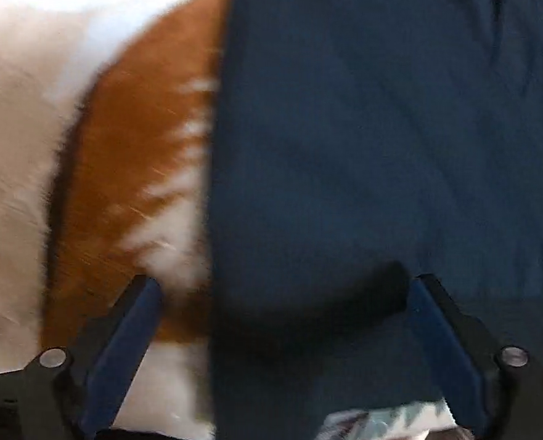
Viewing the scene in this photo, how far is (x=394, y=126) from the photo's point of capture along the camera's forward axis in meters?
0.142

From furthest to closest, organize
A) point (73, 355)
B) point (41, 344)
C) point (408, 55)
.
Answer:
1. point (408, 55)
2. point (41, 344)
3. point (73, 355)

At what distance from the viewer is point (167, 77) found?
0.128 meters

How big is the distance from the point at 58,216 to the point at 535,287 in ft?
0.716

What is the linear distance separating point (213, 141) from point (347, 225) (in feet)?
0.185

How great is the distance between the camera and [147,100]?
12.6 cm

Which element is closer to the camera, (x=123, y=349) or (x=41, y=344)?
(x=123, y=349)

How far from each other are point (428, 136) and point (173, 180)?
0.102 m

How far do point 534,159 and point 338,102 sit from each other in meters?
0.111

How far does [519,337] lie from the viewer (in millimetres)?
157

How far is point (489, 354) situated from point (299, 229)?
0.248 feet

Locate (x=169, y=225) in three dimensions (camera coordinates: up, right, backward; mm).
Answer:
(-2, -35, -128)

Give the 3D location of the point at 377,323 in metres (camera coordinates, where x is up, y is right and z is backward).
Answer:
(-0.041, 0.041, -0.141)

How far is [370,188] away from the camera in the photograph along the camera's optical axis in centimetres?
13.8

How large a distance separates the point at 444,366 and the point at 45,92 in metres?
0.159

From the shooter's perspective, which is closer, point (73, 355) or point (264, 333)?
point (73, 355)

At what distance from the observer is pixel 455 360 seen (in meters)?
0.082

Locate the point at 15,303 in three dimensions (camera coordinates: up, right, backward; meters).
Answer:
(-0.034, -0.096, -0.117)

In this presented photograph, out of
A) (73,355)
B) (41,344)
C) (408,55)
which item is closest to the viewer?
(73,355)

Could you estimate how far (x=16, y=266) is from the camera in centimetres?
11.7

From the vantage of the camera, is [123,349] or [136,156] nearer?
[123,349]

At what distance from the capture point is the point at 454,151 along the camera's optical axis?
149 mm

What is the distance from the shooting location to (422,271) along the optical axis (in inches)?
5.63
